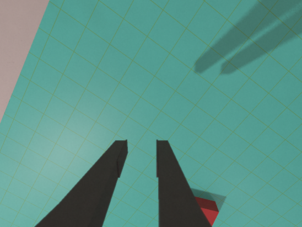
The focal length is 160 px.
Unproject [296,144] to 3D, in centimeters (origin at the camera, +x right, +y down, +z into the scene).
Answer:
(16.6, 3.5, 17.6)

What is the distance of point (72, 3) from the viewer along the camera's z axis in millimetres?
158

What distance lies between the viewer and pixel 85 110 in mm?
188

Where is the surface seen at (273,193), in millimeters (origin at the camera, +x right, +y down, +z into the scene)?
(155, 101, 197)

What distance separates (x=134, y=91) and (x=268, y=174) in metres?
0.188

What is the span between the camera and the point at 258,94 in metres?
0.165

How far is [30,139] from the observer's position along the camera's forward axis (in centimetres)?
20.5

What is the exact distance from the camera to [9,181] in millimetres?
227

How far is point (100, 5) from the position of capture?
0.512 feet

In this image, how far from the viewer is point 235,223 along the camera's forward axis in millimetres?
216

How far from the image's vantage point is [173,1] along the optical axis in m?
0.149

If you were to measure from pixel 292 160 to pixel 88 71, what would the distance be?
0.824ft

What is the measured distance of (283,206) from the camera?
0.661 feet

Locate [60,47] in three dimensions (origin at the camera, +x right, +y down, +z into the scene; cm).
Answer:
(-8.9, -6.6, 17.0)
